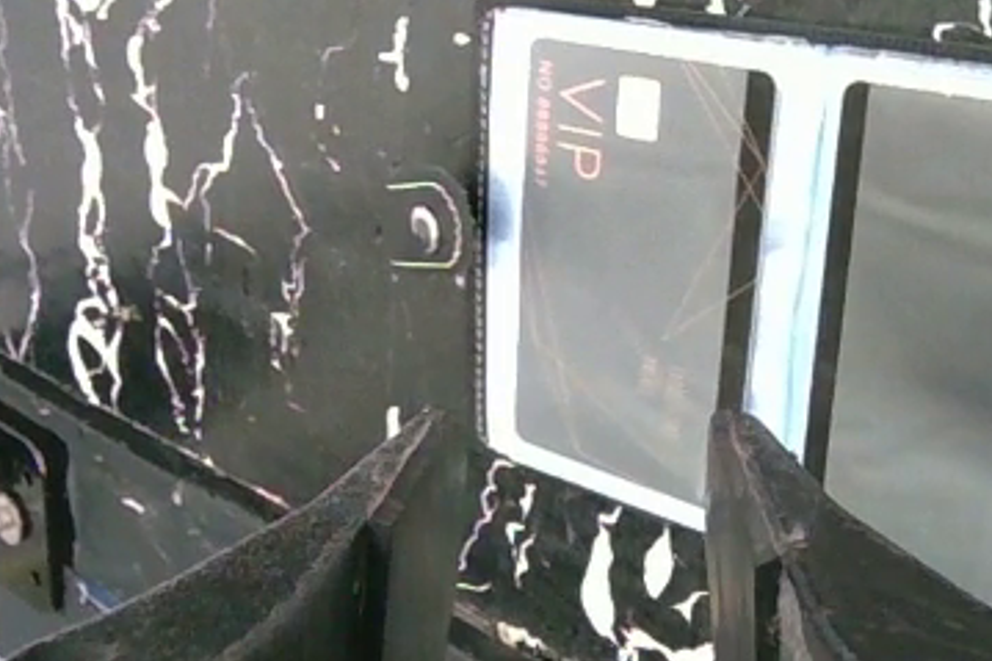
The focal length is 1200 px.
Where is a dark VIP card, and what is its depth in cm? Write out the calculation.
Position in the image: (642, 125)
Opposite edges: (613, 475), (654, 59)
Size in pixels = sqrt((654 - 613)^2 + (475 - 59)^2) = 418 px
Actual size ≈ 8.4 cm
Distance = focal length * actual size / size in pixels = 1200 * 8.4 / 418 = 24.1 cm
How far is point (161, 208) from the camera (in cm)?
33.6
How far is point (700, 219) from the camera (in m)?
0.22
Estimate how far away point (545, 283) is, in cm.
24.3
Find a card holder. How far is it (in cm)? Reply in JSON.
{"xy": [902, 244], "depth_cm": 19.8}
